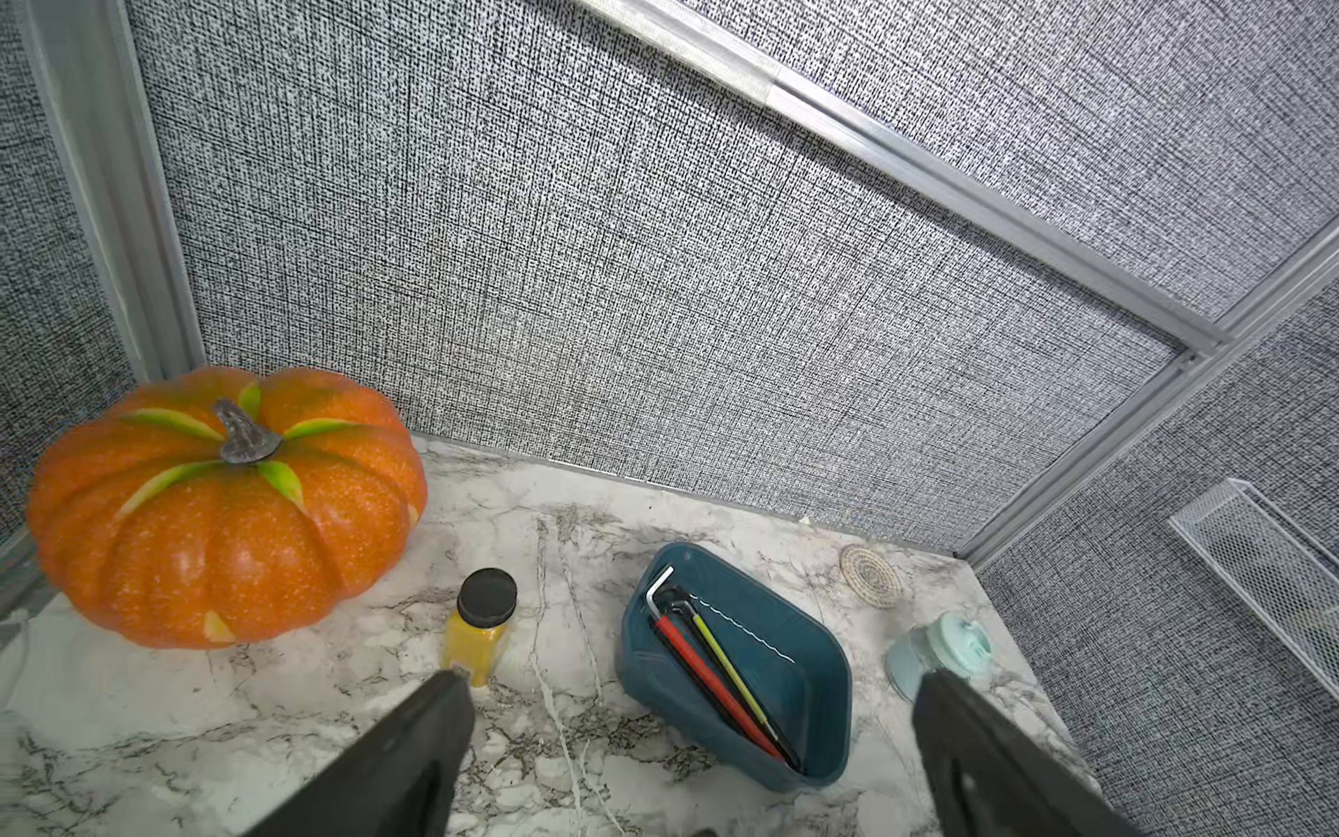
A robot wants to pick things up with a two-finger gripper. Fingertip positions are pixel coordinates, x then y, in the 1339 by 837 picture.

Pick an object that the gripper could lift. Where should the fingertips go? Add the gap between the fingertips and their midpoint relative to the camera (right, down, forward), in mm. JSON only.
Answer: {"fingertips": [[697, 702], [716, 627]], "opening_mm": 85, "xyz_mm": [26, 239, 506]}

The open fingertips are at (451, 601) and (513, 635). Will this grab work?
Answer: Yes

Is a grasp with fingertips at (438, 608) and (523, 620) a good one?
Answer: Yes

